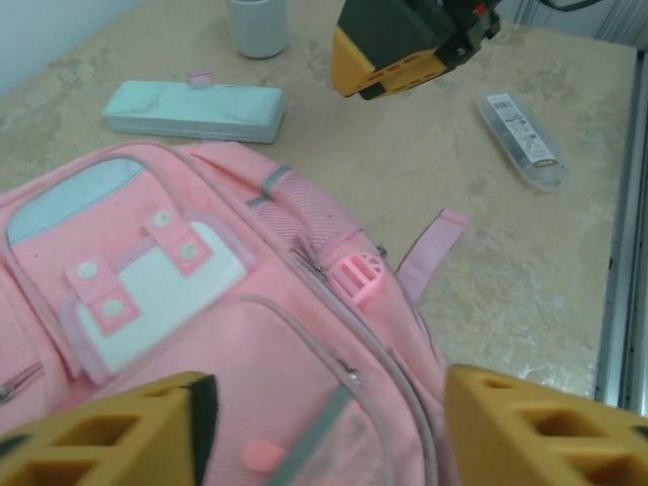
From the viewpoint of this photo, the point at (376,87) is 28.4 centimetres away.
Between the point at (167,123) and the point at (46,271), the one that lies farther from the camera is the point at (167,123).
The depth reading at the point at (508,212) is 37.1 centimetres.
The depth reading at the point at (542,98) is 46.1 centimetres.
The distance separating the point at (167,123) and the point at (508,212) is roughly 36.6 centimetres.
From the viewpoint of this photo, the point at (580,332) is 30.5 centimetres away.
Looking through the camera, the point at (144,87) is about 45.7 centimetres away.
